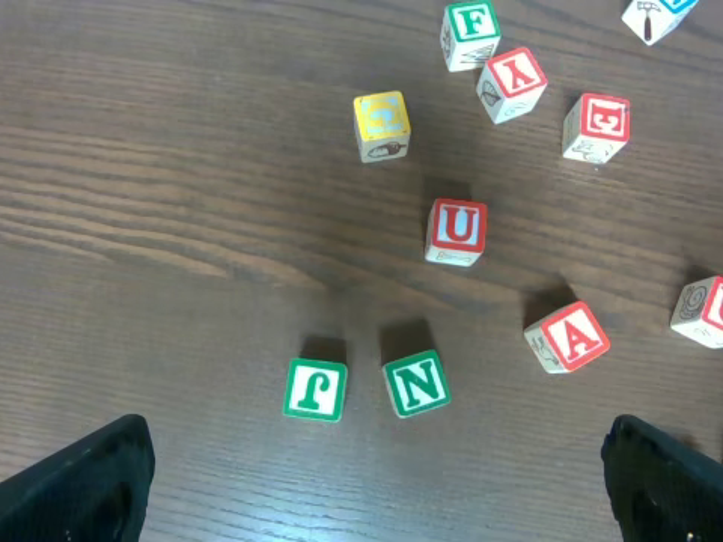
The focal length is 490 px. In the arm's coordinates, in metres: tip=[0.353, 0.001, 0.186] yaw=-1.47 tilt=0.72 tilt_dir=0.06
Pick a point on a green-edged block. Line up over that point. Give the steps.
Green-edged block: at (419, 390)
Where the gripper would land: (357, 418)
Offset right in the image ≈ 0.032 m
Offset up in the image ≈ 0.016 m
Image right, in the arm's axes = (cos(yaw), sin(yaw)) = (cos(-1.47), sin(-1.47)) = (0.101, -0.995)
Image up, in the arm's axes = (-sin(yaw), cos(yaw)) = (0.995, 0.101)
Move = offset right × image right + offset up × image up = 0.032 × (0.101, -0.995) + 0.016 × (0.995, 0.101) = (0.019, -0.030) m
New position = tip + move = (0.353, 0.001) + (0.019, -0.030) = (0.372, -0.029) m
Length of the move = √(0.019² + (-0.030)²) = 0.036 m
Lined up before the move (within 0.02 m)? 0.036 ≥ 0.02, so no
